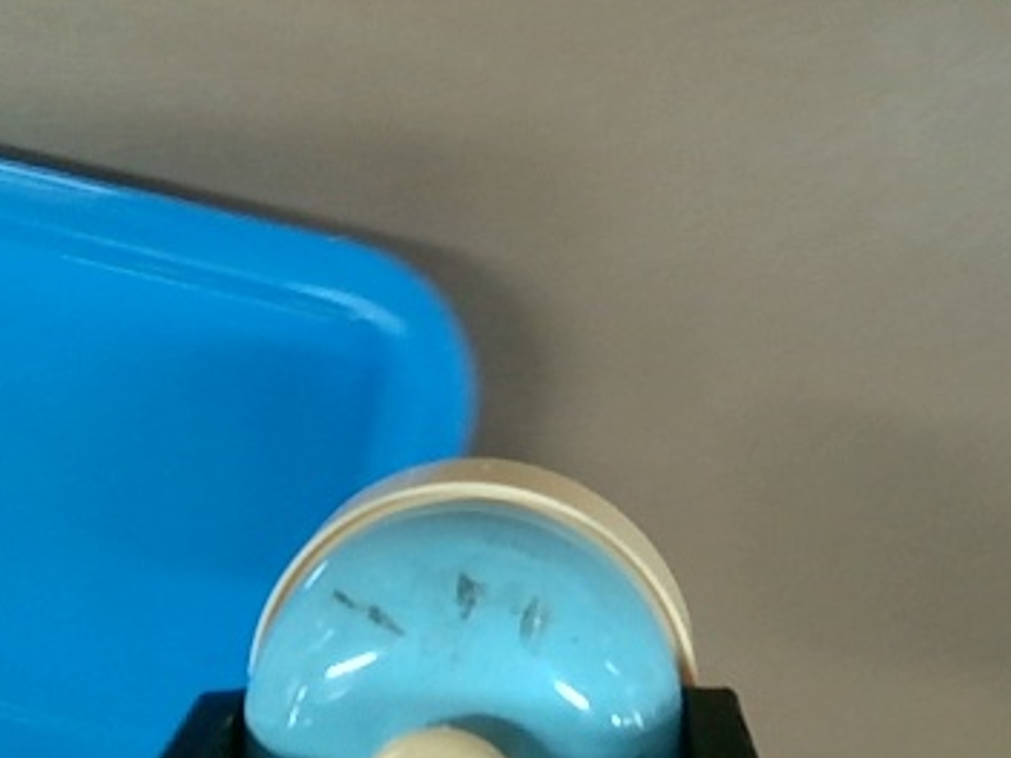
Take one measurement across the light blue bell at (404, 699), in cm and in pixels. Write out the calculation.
True size ≈ 5.4 cm
Opposite edges: (252, 679), (682, 738)
Size in the image = √((682 - 252)² + (738 - 679)²) = 434 px
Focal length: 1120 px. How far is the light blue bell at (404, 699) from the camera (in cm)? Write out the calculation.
Distance from the camera = focal length · true size / size in the image = 1120 · 5.4 / 434 = 13.9 cm
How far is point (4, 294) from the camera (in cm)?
29.2
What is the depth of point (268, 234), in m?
0.256
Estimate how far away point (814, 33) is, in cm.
27.2
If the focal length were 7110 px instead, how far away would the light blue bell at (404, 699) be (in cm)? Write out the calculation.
Distance from the camera = focal length · true size / size in the image = 7110 · 5.4 / 434 = 88.5 cm
